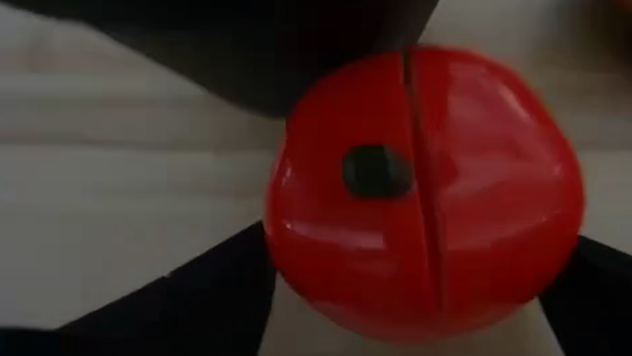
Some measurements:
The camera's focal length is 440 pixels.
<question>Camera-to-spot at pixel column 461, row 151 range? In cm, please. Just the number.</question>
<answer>6.9</answer>
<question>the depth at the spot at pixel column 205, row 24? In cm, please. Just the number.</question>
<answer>5.6</answer>
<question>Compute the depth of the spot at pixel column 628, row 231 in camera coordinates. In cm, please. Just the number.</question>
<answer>11.2</answer>
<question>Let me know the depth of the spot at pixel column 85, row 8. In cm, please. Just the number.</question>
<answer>5.2</answer>
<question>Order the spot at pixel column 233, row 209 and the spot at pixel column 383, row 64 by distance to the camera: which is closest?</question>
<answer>spot at pixel column 383, row 64</answer>
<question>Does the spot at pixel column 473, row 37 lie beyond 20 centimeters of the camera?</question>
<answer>Nope</answer>
